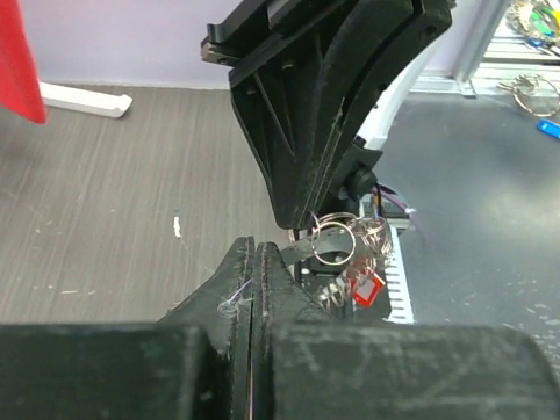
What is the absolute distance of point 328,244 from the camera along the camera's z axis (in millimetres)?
234

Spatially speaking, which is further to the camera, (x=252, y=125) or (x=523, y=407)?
(x=252, y=125)

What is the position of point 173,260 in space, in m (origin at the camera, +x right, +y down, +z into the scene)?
(-0.132, 0.062, 0.560)

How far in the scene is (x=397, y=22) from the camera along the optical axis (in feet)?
0.568

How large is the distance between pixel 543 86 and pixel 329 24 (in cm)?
76.7

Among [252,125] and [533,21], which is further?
[533,21]

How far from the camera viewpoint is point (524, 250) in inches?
23.67

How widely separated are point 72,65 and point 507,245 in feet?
2.458

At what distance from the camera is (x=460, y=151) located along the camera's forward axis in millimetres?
700

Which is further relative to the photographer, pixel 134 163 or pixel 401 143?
pixel 401 143

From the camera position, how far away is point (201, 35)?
739 mm

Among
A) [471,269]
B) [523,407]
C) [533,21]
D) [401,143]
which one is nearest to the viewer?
[523,407]

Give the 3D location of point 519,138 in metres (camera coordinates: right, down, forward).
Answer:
(0.376, -0.112, 0.724)

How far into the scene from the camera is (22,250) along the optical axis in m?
0.553

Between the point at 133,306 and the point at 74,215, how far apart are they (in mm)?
161

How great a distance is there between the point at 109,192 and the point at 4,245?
146mm

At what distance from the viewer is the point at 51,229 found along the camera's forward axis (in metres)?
0.573

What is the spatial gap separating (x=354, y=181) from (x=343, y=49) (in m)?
0.332

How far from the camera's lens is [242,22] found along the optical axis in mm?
204

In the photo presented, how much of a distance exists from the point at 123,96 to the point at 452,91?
548 millimetres

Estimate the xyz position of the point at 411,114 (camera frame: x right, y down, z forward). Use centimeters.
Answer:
(21.3, -15.6, 74.3)

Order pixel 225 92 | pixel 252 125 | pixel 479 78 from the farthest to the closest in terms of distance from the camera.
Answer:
pixel 479 78 → pixel 225 92 → pixel 252 125

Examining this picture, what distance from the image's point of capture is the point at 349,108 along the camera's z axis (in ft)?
0.676
